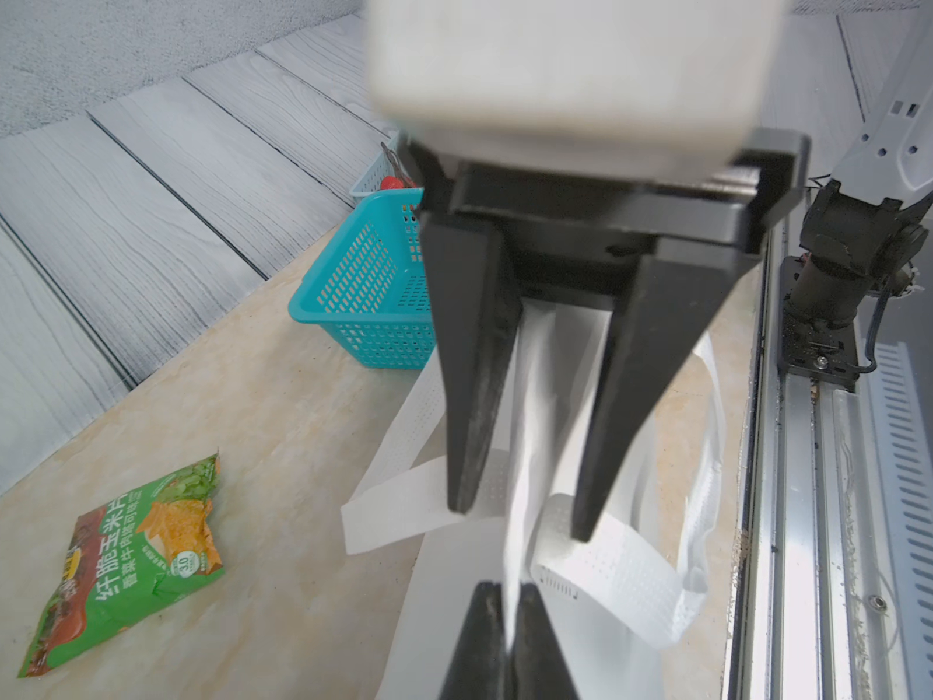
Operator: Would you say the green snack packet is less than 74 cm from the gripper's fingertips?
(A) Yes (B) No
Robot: A
